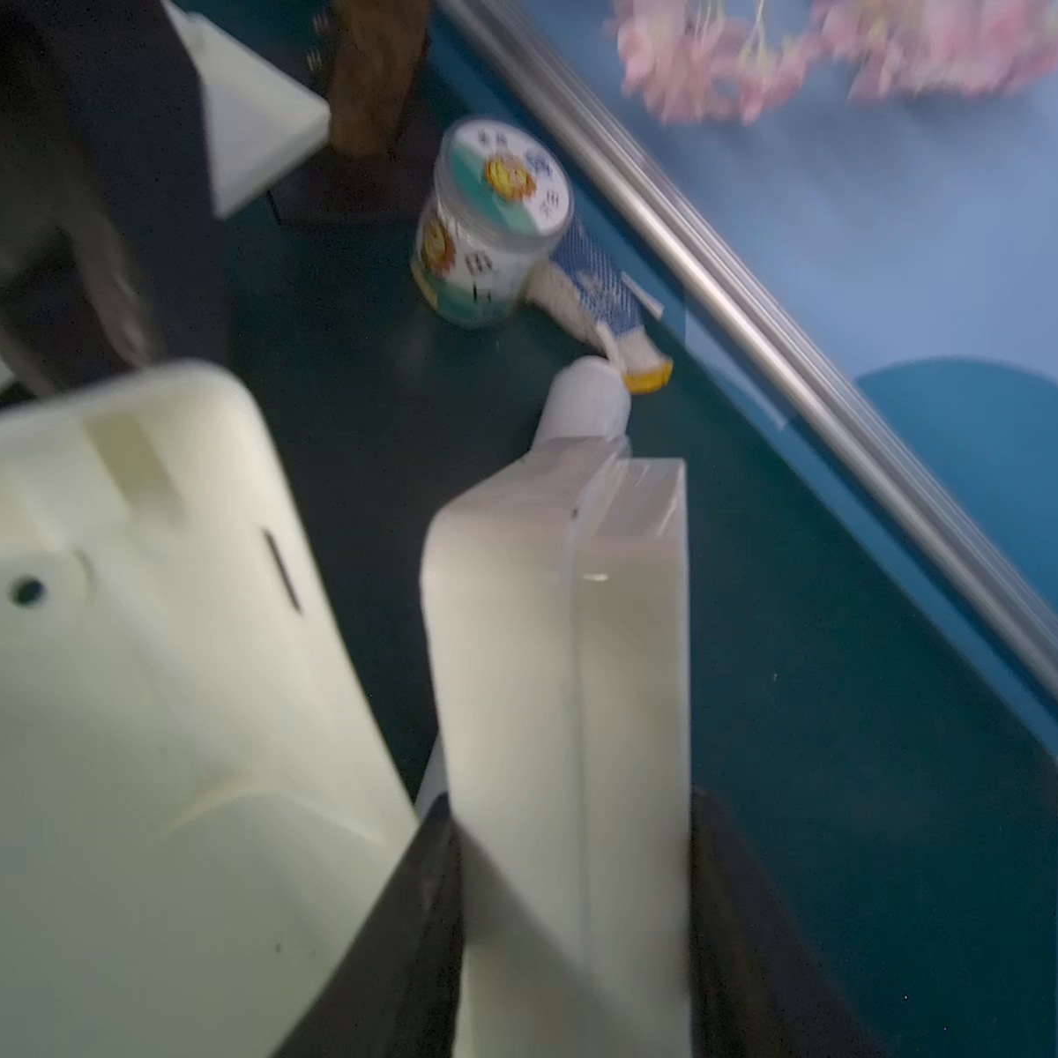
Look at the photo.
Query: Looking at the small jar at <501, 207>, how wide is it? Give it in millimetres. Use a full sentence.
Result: Measured across, the small jar at <501, 207> comes to 80 millimetres.
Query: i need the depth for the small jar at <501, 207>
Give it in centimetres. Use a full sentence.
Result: The z-distance from the camera to the small jar at <501, 207> is 34.2 centimetres.
